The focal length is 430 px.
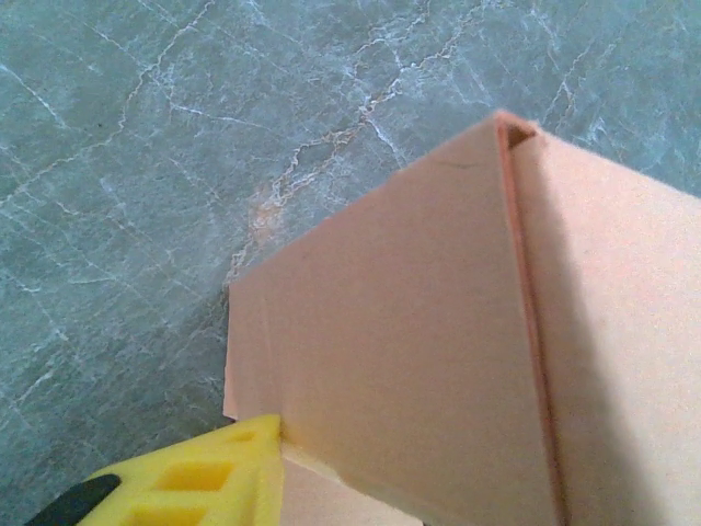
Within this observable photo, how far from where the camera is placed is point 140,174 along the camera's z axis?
0.123 meters

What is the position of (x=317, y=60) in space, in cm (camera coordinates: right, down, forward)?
(-1.1, -7.6, 16.1)

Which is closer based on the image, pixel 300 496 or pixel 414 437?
pixel 414 437

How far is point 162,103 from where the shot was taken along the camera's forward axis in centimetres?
13.0

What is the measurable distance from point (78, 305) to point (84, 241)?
0.055 ft

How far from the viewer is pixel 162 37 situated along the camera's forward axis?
0.135 metres

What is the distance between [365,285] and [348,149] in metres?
0.102

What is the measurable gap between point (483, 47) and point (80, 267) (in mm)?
200

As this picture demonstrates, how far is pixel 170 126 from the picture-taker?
0.130m

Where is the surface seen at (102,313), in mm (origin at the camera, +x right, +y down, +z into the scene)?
(-63, 13, 111)

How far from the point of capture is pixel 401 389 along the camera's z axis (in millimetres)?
60

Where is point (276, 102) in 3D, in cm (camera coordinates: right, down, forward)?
(-2.4, -5.6, 14.9)

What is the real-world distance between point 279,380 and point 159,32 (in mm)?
116

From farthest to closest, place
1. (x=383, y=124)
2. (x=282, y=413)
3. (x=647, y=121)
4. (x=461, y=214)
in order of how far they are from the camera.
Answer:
1. (x=647, y=121)
2. (x=383, y=124)
3. (x=282, y=413)
4. (x=461, y=214)

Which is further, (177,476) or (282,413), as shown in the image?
(282,413)

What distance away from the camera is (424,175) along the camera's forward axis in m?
0.057

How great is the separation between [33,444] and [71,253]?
0.046 meters

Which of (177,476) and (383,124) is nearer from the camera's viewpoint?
(177,476)

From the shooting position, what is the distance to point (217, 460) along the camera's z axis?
7.1cm

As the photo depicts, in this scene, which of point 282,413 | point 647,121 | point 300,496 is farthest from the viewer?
point 647,121

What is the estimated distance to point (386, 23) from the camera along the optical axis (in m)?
0.183

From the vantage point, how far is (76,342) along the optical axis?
10.7 centimetres
